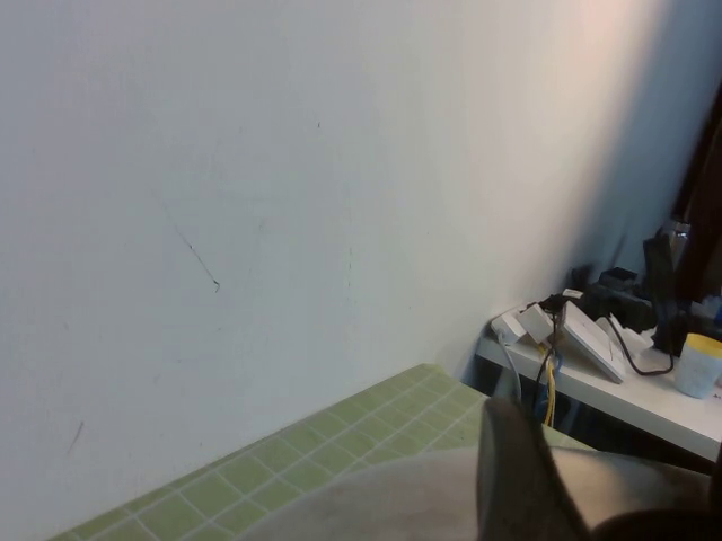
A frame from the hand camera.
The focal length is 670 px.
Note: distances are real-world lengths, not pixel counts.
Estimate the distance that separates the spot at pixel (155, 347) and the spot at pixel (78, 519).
approximately 0.151m

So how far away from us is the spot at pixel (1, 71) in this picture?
approximately 0.353m

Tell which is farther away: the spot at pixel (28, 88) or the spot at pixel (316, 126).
the spot at pixel (316, 126)

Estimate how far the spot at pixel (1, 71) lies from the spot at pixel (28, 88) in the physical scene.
approximately 0.018m

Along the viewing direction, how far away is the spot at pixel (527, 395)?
approximately 1.249m

